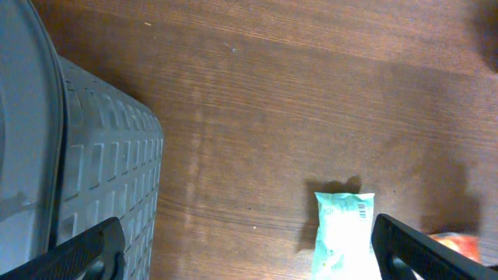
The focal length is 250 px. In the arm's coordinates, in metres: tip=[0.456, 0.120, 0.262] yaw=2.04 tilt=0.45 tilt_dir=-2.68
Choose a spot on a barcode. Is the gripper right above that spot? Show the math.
Barcode: pixel (362, 207)
Going straight down, the gripper lands at: (248, 161)
Offset right in the picture ≈ 0.154 m
Offset up in the picture ≈ -0.057 m
Picture right, in the arm's axes = (cos(yaw), sin(yaw)) = (cos(2.04), sin(2.04)) = (-0.452, 0.892)
Picture up, in the arm's axes = (-sin(yaw), cos(yaw)) = (-0.892, -0.452)
Move = offset right * picture right + offset up * picture up = 0.154 * (-0.452, 0.892) + (-0.057) * (-0.892, -0.452) = (-0.019, 0.163) m
Target = tip + move = (0.456, 0.120) + (-0.019, 0.163) = (0.437, 0.283) m
Distance to move = sqrt((-0.019)^2 + 0.163^2) = 0.164 m
Lined up (within 0.02 m)? 0.164 >= 0.02, so no
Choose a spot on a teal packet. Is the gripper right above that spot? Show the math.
Teal packet: pixel (345, 260)
Going straight down, the gripper lands at: (248, 161)
Offset right in the picture ≈ 0.133 m
Offset up in the picture ≈ -0.130 m
Picture right, in the arm's axes = (cos(yaw), sin(yaw)) = (cos(2.04), sin(2.04)) = (-0.452, 0.892)
Picture up, in the arm's axes = (-sin(yaw), cos(yaw)) = (-0.892, -0.452)
Move = offset right * picture right + offset up * picture up = 0.133 * (-0.452, 0.892) + (-0.130) * (-0.892, -0.452) = (0.056, 0.177) m
Target = tip + move = (0.456, 0.120) + (0.056, 0.177) = (0.512, 0.297) m
Distance to move = sqrt(0.056^2 + 0.177^2) = 0.186 m
Lined up (within 0.02 m)? 0.186 >= 0.02, so no
